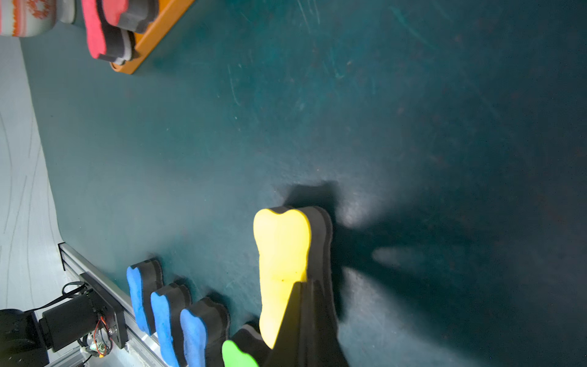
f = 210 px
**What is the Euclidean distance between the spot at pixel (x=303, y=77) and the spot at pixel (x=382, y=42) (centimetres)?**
3.9

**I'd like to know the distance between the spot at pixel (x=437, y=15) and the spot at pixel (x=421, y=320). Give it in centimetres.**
11.6

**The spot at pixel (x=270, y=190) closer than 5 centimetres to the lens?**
no

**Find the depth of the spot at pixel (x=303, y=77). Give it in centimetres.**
10.7

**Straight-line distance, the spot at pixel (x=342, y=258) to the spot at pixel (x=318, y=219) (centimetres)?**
2.6

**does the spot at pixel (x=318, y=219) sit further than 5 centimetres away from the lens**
yes

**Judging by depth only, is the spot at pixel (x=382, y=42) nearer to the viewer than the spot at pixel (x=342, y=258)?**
yes

